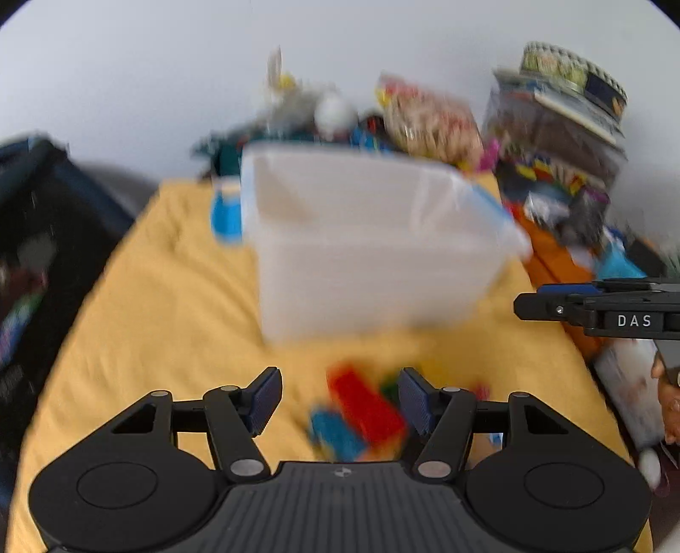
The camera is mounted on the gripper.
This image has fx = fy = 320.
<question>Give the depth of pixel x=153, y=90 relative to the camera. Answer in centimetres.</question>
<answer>It's 53.1 centimetres away.</answer>
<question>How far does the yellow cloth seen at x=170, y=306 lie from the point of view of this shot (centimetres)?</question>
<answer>Somewhere near 28.6 centimetres.</answer>
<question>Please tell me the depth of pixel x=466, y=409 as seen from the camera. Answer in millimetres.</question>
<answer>The camera is 81 millimetres from pixel x=466, y=409.</answer>
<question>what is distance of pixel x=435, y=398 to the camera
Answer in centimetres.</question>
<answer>Pixel x=435, y=398 sits about 9.7 centimetres away.</answer>
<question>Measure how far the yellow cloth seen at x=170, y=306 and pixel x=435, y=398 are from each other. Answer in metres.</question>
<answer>~0.277 metres</answer>
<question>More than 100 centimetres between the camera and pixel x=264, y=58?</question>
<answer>No</answer>
